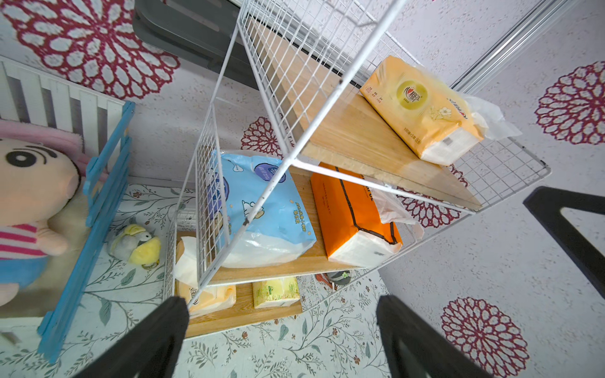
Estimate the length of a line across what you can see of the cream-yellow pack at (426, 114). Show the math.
Actual span ≈ 14.2 cm
Edge pixels: (374, 70), (469, 150)
Apparent span = sqrt((469 - 374)^2 + (150 - 70)^2) = 124 px
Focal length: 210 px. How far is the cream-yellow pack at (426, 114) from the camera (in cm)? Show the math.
Depth = focal length * actual span / apparent span = 210 * 14.2 / 124 = 24.0 cm
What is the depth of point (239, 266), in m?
0.22
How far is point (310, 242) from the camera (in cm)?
23.5
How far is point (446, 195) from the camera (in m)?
0.21
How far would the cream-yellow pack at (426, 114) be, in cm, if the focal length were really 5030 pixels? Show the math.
Depth = focal length * actual span / apparent span = 5030 * 14.2 / 124 = 576.0 cm
